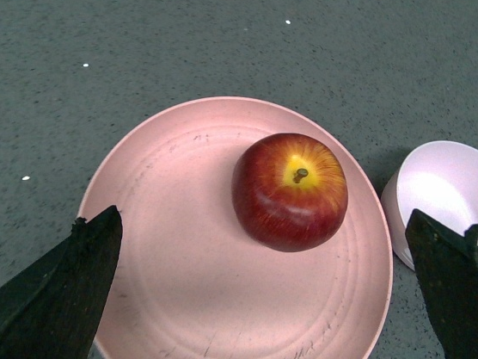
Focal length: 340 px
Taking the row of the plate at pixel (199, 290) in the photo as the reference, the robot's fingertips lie above it.
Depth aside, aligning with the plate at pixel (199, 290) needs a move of 1.2in to the left and 5.2in down.
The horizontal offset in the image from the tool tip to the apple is 1.0in to the right.
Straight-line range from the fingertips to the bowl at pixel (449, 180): 11.0in.
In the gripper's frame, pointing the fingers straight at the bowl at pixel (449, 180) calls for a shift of 7.4in to the right and 4.1in down.
